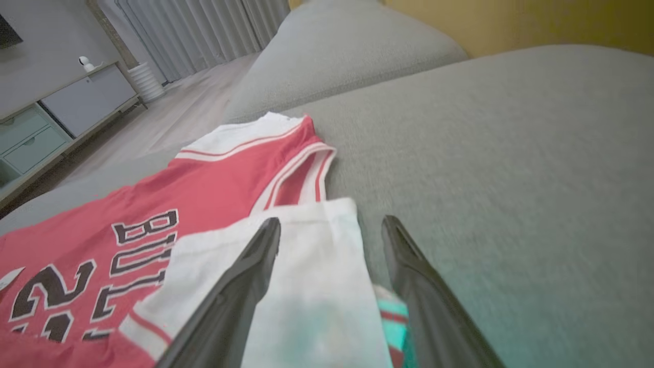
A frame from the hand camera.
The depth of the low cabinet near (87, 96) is 1988 mm.
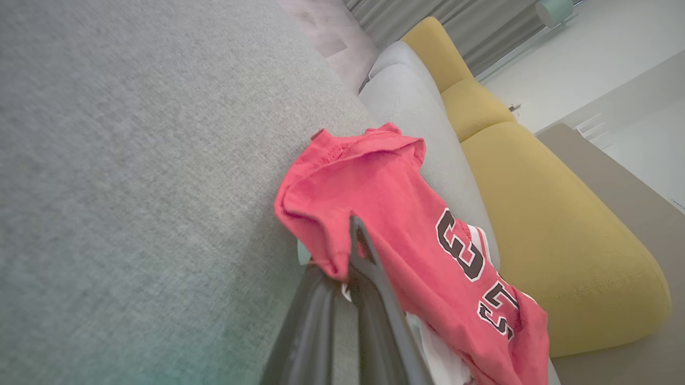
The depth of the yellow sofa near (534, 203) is 892 mm.
